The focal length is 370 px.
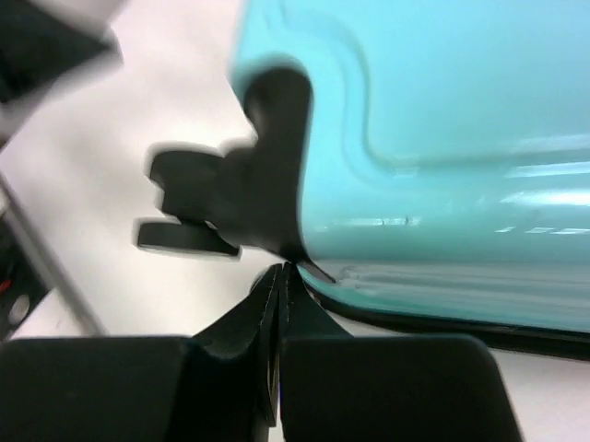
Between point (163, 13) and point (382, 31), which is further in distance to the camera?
point (163, 13)

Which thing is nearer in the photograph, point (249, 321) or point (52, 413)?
point (52, 413)

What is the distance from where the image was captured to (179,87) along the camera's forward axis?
533mm

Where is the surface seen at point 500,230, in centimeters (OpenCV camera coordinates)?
(4.9, 0.2, 8.8)

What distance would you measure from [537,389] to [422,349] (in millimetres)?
305

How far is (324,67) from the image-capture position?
0.12 metres

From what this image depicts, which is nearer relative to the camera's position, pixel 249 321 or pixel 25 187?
pixel 249 321

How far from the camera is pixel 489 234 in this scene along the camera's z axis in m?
0.09

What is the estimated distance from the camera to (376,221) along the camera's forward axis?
0.10 meters

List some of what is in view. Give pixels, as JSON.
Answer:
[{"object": "black wheel bracket", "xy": [267, 166]}]

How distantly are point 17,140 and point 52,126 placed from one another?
76 millimetres

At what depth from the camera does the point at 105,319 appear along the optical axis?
41.8 centimetres

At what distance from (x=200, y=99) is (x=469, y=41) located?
46.2cm

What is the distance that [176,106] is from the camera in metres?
0.52

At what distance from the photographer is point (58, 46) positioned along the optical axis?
0.813 feet

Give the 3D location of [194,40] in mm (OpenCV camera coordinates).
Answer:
(-159, -288, 566)

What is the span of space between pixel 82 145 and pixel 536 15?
24.09 inches

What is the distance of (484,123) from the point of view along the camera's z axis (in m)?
0.09
